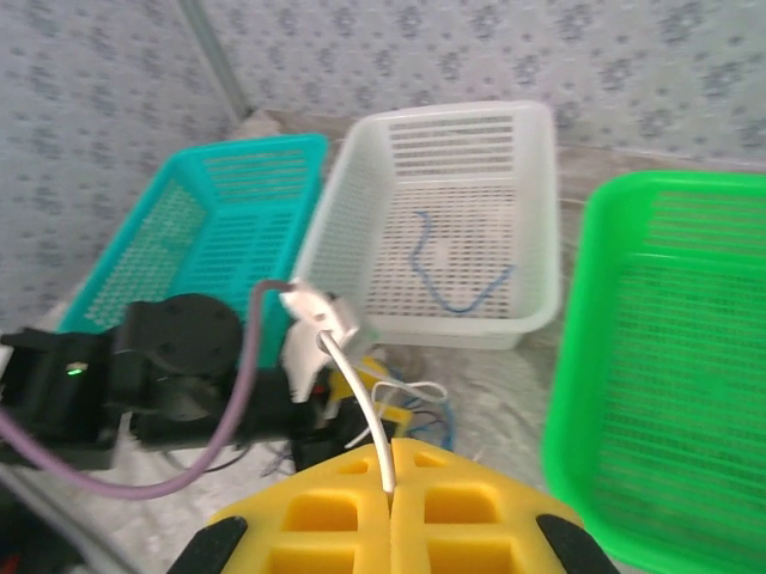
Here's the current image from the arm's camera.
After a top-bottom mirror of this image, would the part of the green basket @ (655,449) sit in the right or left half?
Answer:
right
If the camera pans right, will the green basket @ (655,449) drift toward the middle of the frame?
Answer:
yes
